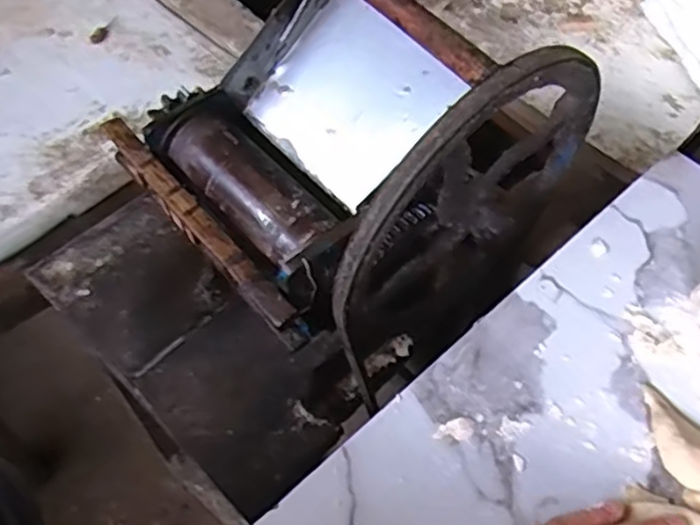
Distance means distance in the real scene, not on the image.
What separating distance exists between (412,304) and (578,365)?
0.228 meters

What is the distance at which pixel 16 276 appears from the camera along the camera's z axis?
81.7 centimetres

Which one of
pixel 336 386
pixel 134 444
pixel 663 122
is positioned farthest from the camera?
pixel 134 444

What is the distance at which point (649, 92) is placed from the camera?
881 millimetres

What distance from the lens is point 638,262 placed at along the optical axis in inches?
19.06

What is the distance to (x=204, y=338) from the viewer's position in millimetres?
693

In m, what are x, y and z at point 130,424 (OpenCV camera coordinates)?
(-0.381, 0.281, 1.246)

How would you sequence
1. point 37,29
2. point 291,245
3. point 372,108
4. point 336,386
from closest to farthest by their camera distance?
point 291,245 < point 372,108 < point 336,386 < point 37,29

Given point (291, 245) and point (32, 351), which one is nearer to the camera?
point (291, 245)

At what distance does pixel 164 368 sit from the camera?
0.677 metres

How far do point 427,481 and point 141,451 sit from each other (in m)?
0.935

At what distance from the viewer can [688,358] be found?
0.436 meters

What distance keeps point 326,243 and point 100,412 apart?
3.076 feet

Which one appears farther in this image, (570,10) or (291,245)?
(570,10)

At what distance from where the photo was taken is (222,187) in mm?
508

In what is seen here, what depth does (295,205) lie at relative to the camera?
19.19 inches

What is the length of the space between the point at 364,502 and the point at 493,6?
2.614ft

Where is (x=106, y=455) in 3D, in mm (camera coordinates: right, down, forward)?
(-409, 324, 1212)

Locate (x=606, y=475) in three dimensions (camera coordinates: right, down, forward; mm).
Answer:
(148, 123, 399)

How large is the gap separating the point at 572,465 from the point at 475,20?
0.719 m

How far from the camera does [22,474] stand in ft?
3.840

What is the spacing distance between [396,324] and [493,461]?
0.261m

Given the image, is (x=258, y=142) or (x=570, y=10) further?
(x=570, y=10)
